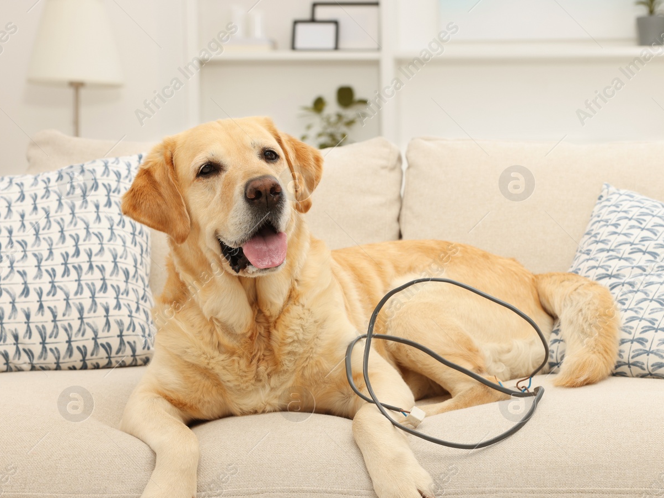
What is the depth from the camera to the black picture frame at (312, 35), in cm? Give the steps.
Edges: (292, 35), (338, 35)
Physical span across the line of sight ~ 29.0 cm
Span in pixels = 338 - 292 = 46 px
Focal length ~ 600 px
Distance from the camera = focal length * physical span / span in pixels = 600 * 29.0 / 46 = 378.3 cm
